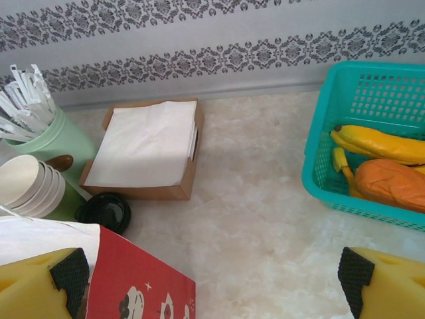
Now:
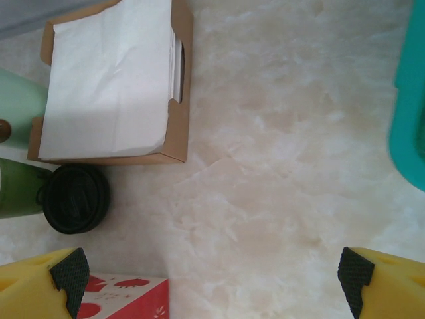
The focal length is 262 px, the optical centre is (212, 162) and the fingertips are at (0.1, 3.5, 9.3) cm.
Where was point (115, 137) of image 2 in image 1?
[146, 175]
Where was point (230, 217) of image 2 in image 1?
[216, 236]
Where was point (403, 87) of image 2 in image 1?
[307, 154]
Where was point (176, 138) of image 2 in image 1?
[188, 181]
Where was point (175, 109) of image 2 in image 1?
[190, 164]
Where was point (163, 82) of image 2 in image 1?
[184, 147]
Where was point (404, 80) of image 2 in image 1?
[308, 150]
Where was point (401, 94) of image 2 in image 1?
[306, 158]
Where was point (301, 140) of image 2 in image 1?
[264, 190]
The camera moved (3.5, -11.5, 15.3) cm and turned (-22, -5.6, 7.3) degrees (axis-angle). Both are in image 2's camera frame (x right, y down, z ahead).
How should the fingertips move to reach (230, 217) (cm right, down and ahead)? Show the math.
Match in image 1: (216, 236)
Lens distortion: small
With the camera's turn undone = (216, 236) rotated by (22, 5.6, -7.3) degrees = (244, 131)
Shift in y = 131 - 217 = -86 px
Pixels from centre = 131 - 162 = -31 px
Depth = (focal length * move down - pixels from centre * move ahead) / shift = (262 * (-11.5) - (-31) * 15.3) / (-86) = (-3013 - (-474.3)) / (-86) = -2538.7 / (-86) = 29.5 cm
Right of the camera = (x - centre x) * depth / focal length = (230 - 212) * 29.5 / 262 = 2.0 cm
Down from the camera = (y - centre y) * depth / focal length = (217 - 162) * 29.5 / 262 = 6.2 cm
Offset = (right, down, depth) - fingertips = (2.0, 6.2, 29.5) - (0.1, 3.5, 9.3) = (1.9, 2.7, 20.2) cm
Between the fingers? no
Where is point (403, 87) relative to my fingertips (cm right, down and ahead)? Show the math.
Match in image 1: (307, 154)
Lens distortion: small
With the camera's turn undone = (307, 154) rotated by (22, 5.6, -7.3) degrees = (340, 28)
Shift in x = 340 - 403 = -63 px
Pixels from centre = 340 - 212 = 128 px
Depth = (focal length * move right - pixels from centre * move ahead) / shift = (262 * 3.5 - 128 * 15.3) / (-63) = (917 - 1958.4) / (-63) = -1041.4 / (-63) = 16.5 cm
Right of the camera ≈ 12.2 cm
Down from the camera ≈ -4.8 cm
Offset = (right, down, depth) - fingertips = (12.2, -4.8, 16.5) - (0.1, 3.5, 9.3) = (12.1, -8.3, 7.2) cm
Between the fingers? no
